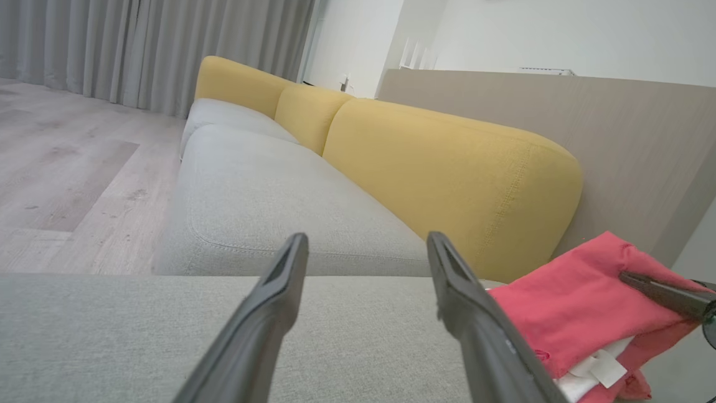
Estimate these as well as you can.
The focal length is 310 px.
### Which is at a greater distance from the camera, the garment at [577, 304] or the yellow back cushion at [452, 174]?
yellow back cushion

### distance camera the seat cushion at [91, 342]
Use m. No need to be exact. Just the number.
0.20

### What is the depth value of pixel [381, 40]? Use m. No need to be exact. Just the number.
1.92

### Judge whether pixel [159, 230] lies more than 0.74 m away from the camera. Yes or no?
yes

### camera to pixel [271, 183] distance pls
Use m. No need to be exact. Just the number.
0.73

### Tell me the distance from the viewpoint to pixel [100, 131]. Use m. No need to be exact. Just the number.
1.92

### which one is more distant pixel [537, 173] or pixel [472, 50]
pixel [472, 50]

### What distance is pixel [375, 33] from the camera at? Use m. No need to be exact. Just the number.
1.99

